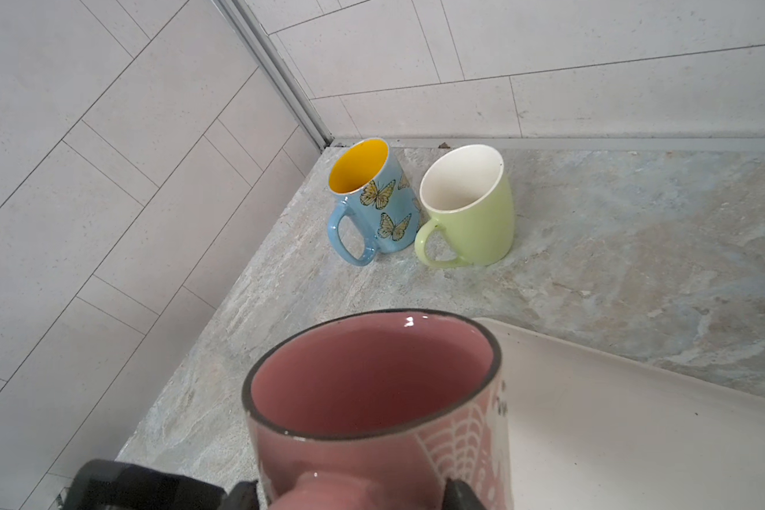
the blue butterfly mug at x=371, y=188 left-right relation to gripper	right
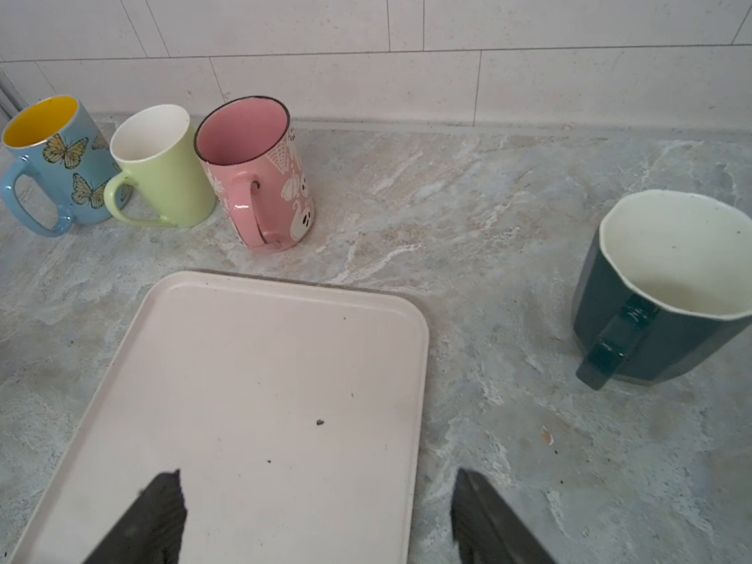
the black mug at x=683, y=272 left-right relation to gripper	right
